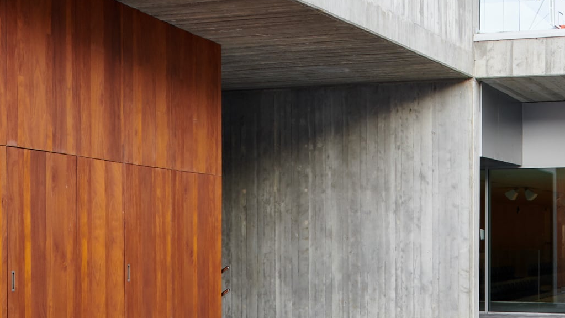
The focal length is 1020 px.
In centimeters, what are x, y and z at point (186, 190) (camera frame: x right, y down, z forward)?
(-119, 40, 1271)

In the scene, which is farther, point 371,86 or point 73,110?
point 371,86

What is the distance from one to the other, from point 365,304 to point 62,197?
7680 mm

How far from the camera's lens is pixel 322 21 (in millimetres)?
12291

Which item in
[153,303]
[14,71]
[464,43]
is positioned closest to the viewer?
[14,71]

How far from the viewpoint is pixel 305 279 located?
17.3 meters

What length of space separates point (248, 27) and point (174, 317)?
12.0 feet

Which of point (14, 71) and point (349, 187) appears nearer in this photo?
point (14, 71)

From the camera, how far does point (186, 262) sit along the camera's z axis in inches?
500

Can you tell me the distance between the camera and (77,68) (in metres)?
10.5

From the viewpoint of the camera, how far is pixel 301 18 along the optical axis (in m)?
12.1

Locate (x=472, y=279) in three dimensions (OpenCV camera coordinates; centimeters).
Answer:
(303, 193, 1608)

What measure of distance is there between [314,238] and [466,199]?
2.74 m

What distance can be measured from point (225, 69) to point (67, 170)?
576 cm

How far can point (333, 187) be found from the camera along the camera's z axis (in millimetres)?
17238

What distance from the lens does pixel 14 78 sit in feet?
31.4

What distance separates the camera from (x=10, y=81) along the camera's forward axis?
950 centimetres

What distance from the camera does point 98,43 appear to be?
1090 centimetres

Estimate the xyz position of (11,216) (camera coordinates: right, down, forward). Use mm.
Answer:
(-2513, 534, 9543)

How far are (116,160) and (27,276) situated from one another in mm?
1948

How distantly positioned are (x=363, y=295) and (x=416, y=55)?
176 inches

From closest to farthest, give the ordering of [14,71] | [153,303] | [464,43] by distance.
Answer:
[14,71] → [153,303] → [464,43]
